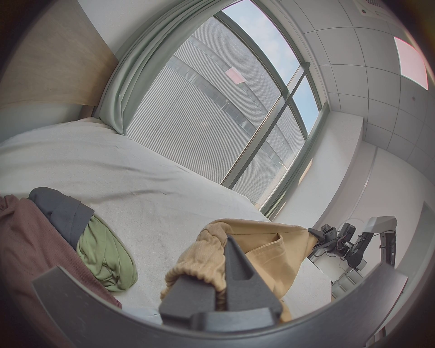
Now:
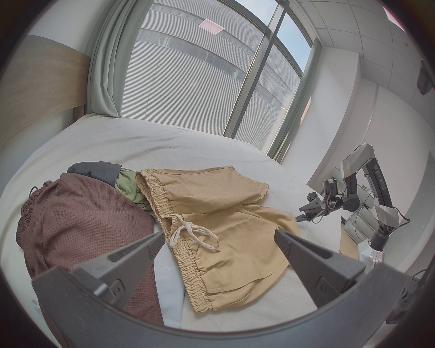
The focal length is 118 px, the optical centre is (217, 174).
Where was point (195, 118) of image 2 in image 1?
[198, 159]
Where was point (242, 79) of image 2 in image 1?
[250, 132]
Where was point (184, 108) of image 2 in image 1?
[190, 147]
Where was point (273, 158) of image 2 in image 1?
[266, 215]
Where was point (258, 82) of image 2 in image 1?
[266, 138]
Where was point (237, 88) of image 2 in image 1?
[244, 139]
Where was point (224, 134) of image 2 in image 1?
[223, 183]
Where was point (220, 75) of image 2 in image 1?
[233, 124]
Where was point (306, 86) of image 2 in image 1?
[310, 148]
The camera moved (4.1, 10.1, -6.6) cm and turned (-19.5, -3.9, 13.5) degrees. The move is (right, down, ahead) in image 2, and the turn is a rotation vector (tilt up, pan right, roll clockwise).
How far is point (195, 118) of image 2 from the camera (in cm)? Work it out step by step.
Same point in image 1: (198, 159)
Lens distortion: small
Corrected for the turn = (198, 159) rotated by (19.5, 3.9, -13.5) degrees = (196, 120)
Parallax in y = 120 - 118 = 2 px, too small to triangulate
Estimated depth ≈ 126.8 cm
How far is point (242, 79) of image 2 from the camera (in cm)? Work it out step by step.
Same point in image 1: (250, 132)
Lens distortion: too large to triangulate
Estimated depth ≈ 124.3 cm
